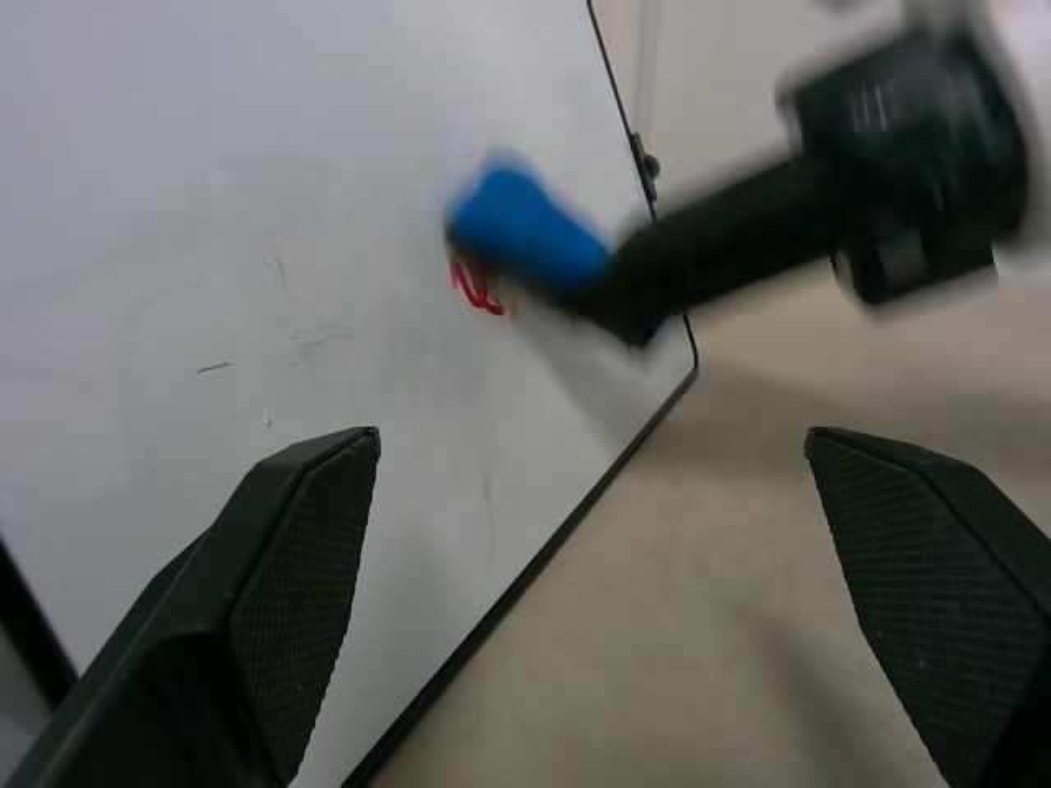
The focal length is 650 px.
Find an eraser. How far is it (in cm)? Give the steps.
Pixel: (523, 225)
Edges: (474, 189), (589, 284)
Span in the image = √((589 − 474)² + (284 − 189)²) = 149 px
Real span ≈ 3.9 cm
Distance = focal length × real span ÷ span in the image = 650 × 3.9 ÷ 149 = 17.0 cm
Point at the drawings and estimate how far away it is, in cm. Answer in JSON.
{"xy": [475, 288], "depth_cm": 17.9}
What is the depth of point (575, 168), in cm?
24.1
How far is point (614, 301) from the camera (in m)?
0.169
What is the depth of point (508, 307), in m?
0.190
